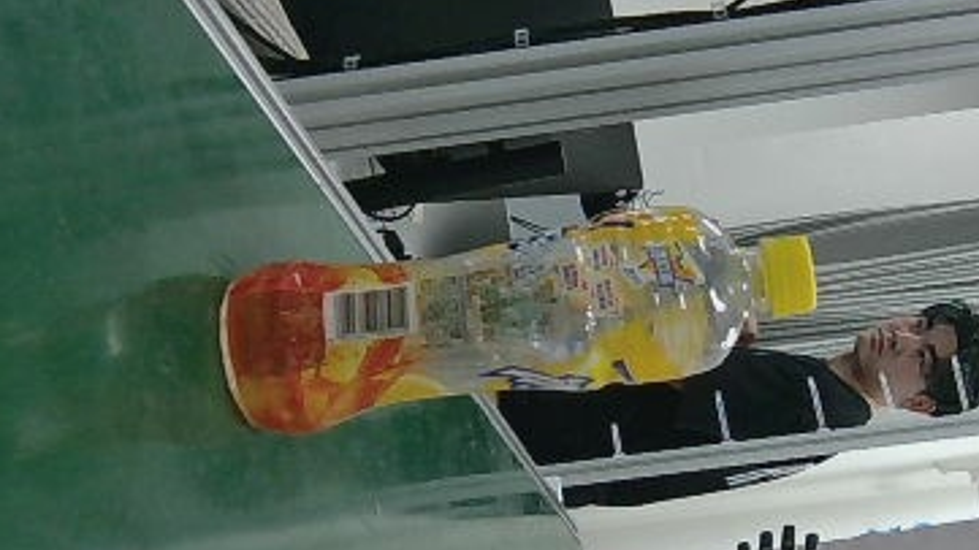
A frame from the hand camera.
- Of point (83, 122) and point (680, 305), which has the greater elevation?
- Point (680, 305) is higher.
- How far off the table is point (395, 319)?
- Its height is 2.5 inches.
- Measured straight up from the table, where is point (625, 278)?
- Its height is 5.9 inches.
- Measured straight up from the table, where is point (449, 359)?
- It's 3.2 inches up.
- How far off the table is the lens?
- The camera is at 6.6 inches.
